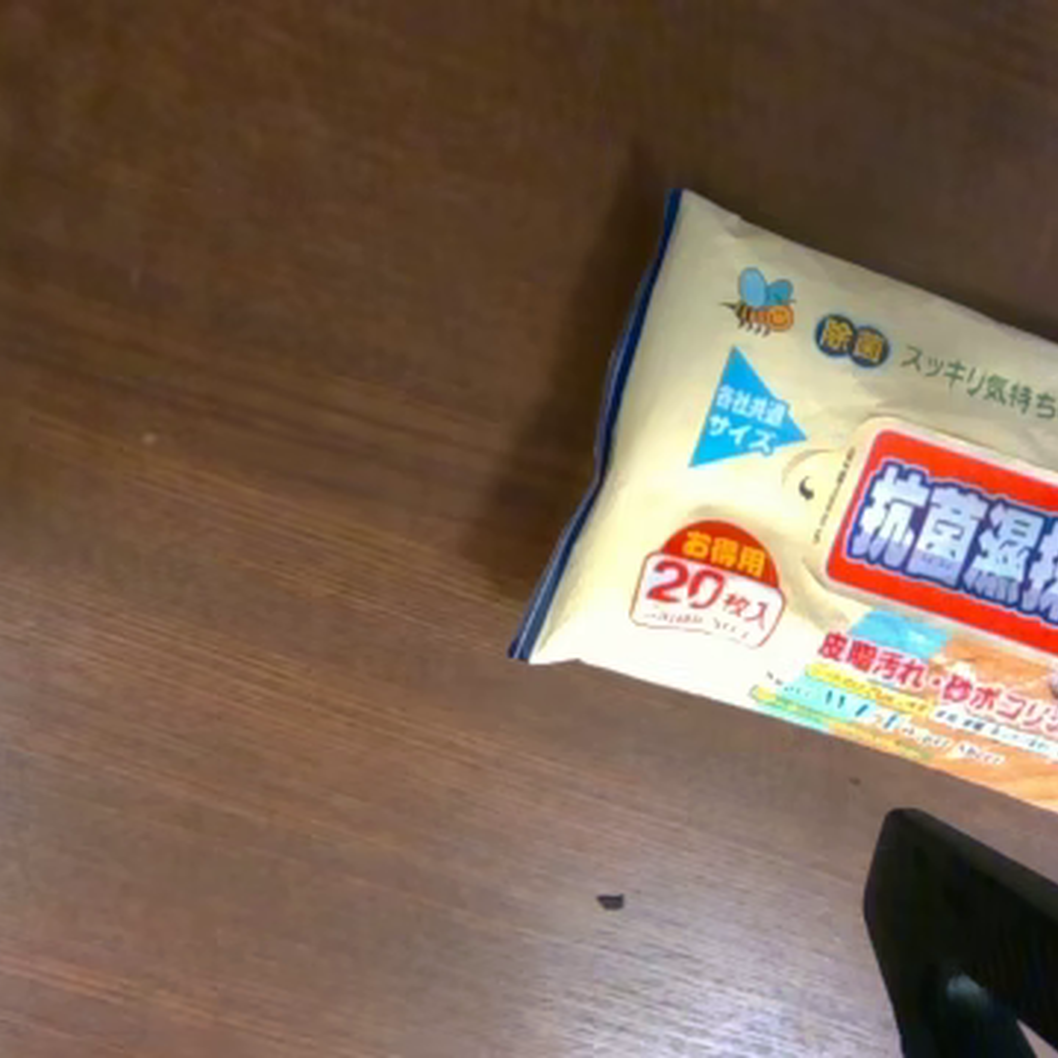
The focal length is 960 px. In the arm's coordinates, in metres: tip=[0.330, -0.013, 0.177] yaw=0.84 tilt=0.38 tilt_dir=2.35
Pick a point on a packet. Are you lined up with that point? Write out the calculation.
Packet: at (944, 545)
Spot straight below the gripper: (388, 597)
Gap right in the picture ≈ 0.149 m
Gap up in the picture ≈ 0.019 m
Picture right, in the arm's axes = (cos(yaw), sin(yaw)) = (cos(0.84), sin(0.84)) = (0.667, 0.745)
Picture up, in the arm's axes = (-sin(yaw), cos(yaw)) = (-0.745, 0.667)
Move = gap right × picture right + gap up × picture up = 0.149 × (0.667, 0.745) + 0.019 × (-0.745, 0.667) = (0.085, 0.124) m
New position = tip + move = (0.330, -0.013) + (0.085, 0.124) = (0.415, 0.111) m
Length of the move = √(0.085² + 0.124²) = 0.150 m
Lined up (within 0.02 m)? 0.150 ≥ 0.02, so no
